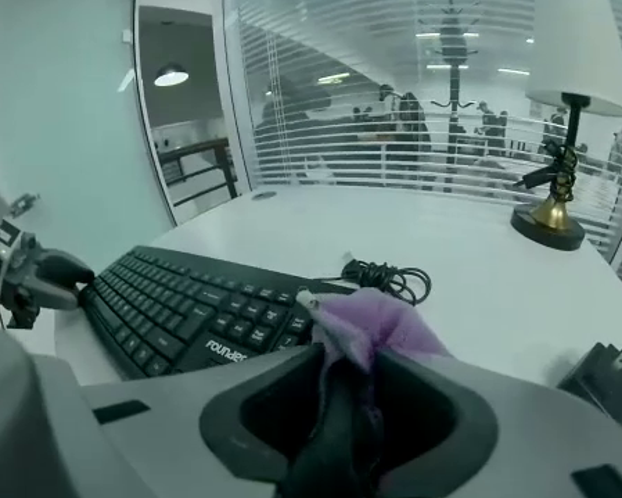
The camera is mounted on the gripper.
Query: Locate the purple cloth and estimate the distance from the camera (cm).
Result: x=374, y=323, 10.1 cm
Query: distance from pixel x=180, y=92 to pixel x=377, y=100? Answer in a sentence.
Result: The distance separating pixel x=180, y=92 and pixel x=377, y=100 is roughly 411.5 cm.
